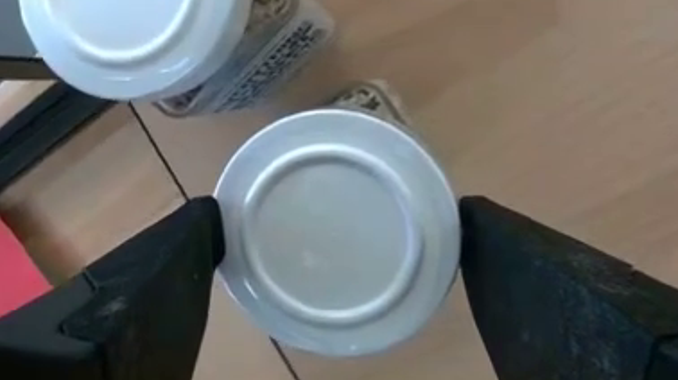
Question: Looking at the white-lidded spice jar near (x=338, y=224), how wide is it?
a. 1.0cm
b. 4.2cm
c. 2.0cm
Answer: b.

